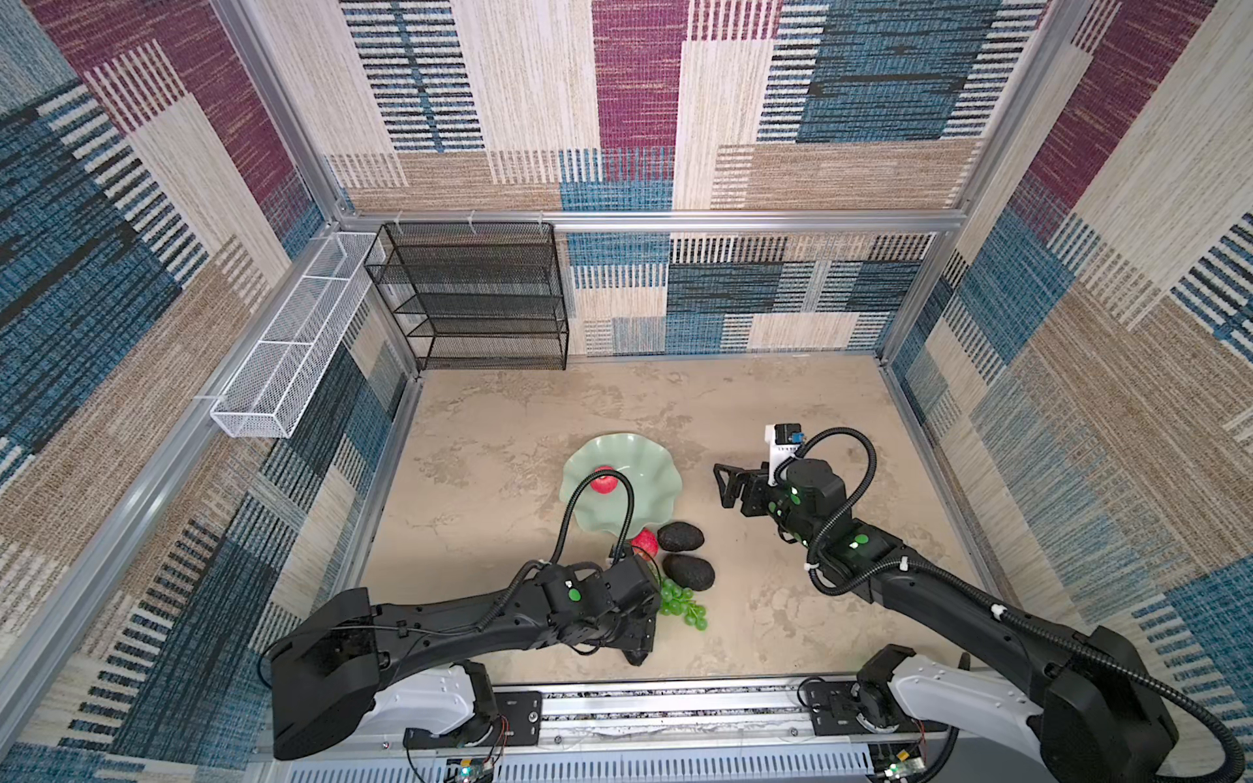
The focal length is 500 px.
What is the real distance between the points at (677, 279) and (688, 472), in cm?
42.8
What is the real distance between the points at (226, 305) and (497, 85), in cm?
52.3
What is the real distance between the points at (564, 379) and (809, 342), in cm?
62.2
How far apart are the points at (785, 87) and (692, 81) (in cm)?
15.4
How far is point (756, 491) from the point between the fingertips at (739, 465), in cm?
10.7
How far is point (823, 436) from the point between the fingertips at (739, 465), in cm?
17.3
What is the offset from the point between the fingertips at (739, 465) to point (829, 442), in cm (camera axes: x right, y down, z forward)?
9.9, -4.8, -13.4
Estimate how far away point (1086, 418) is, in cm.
72.2
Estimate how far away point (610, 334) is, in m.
1.224
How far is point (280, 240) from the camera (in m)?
0.819
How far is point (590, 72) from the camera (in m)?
0.771
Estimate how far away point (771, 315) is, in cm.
119.8
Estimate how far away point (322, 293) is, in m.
0.874
